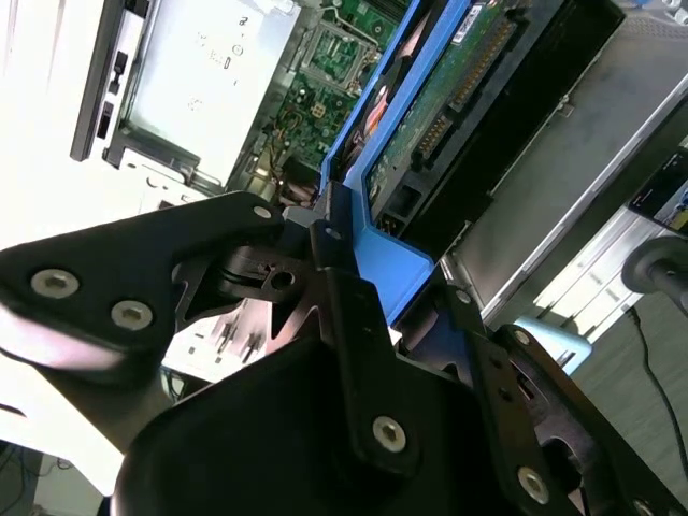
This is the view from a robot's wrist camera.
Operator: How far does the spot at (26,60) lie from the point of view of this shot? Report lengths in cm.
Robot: 41.2 cm
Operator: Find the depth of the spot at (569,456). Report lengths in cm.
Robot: 9.6 cm
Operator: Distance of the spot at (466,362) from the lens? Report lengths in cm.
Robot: 9.6 cm
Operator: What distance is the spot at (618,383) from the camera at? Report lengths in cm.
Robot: 180.2 cm
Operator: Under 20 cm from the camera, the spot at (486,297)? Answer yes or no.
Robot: no
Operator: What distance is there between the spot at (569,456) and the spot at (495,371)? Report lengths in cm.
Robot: 2.8 cm
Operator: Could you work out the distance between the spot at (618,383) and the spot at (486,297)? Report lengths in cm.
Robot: 185.5 cm
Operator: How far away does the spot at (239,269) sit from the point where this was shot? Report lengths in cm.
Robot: 10.3 cm
